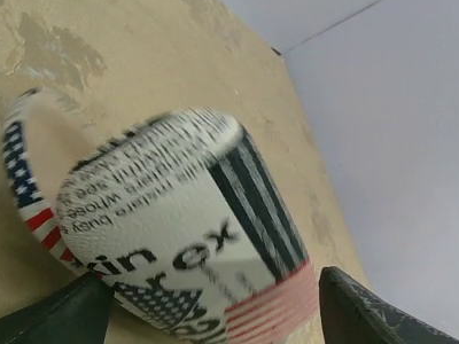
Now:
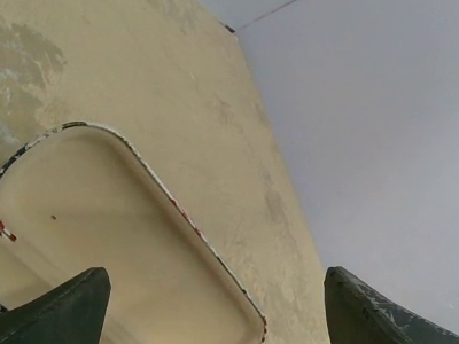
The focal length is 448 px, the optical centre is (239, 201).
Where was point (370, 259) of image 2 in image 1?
[424, 288]
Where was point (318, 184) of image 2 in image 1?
[367, 207]
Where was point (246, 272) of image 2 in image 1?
hidden
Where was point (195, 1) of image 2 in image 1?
[241, 22]
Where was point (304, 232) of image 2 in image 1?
[353, 257]
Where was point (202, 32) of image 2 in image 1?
[247, 51]
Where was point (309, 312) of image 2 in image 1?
hidden
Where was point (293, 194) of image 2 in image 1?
[340, 217]
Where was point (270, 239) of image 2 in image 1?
[316, 261]
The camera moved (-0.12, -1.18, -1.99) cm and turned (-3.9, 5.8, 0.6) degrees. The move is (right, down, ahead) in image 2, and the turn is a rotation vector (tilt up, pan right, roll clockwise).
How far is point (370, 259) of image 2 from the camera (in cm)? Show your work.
Same point in image 1: (424, 288)
Lens distortion: small
With the camera's turn undone = (424, 288) rotated by (3.9, -5.8, -0.6) degrees = (372, 253)
Disparity in y = 253 − 259 = -6 px, too small to triangulate
Depth by eye ≈ 73.7 cm
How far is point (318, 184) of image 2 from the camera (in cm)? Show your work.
Same point in image 1: (367, 207)
Lens distortion: small
With the camera's turn undone = (367, 207) rotated by (3.9, -5.8, -0.6) degrees = (319, 176)
Disparity in y = 176 − 184 = -8 px, too small to triangulate
Depth by eye ≈ 76.1 cm
